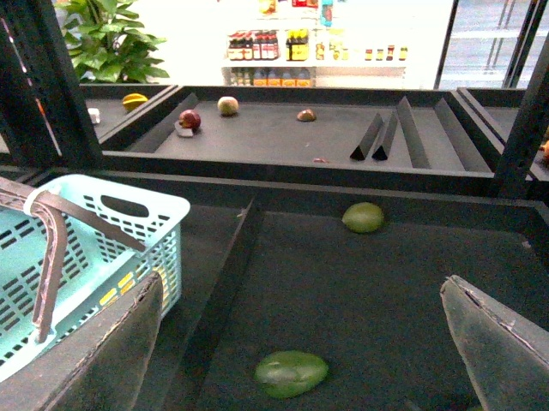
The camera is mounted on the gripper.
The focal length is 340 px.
> Is the surface at (333, 349) farther from the camera than the surface at (232, 304)?
no
> Can you measure the basket seen at (163, 210) to the surface at (333, 349), in mm?
about 340 millimeters
> i need the depth for the basket seen at (163, 210)
(Unit: mm)
about 522 millimeters
> What depth would a depth sensor at the camera report for the surface at (176, 390), in mm?
about 426 millimeters
> how far away is the surface at (530, 384) from the camera in this shot
(Unit: mm)
about 71 millimeters
> Find out if the surface at (526, 233) is farther than 1600 millimeters from the camera
no
